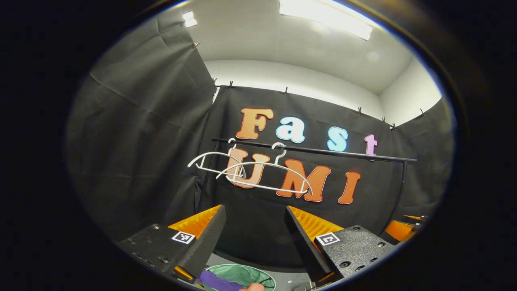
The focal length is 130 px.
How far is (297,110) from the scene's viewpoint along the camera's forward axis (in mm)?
1031

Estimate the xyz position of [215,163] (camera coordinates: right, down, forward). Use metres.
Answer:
(-0.357, 0.159, 1.009)

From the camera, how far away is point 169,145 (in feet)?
2.298

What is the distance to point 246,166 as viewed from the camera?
0.948m

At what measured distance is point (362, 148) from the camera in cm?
81.5

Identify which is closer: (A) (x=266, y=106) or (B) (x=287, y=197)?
(B) (x=287, y=197)

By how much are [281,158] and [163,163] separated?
800 mm

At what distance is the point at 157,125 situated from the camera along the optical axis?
0.568m

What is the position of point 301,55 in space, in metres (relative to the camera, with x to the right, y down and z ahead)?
(0.781, -1.882, 1.686)

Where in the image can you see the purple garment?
[216,281]

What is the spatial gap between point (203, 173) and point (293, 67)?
256.8 cm

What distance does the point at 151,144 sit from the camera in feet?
1.774

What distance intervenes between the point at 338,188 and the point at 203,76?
4.877 feet

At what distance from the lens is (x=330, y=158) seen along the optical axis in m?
0.817

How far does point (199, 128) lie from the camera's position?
1046 mm

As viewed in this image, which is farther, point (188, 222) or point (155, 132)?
point (155, 132)

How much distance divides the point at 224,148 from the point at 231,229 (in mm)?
768

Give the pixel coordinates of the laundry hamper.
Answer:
(246, 273)

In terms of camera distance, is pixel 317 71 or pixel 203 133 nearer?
pixel 203 133
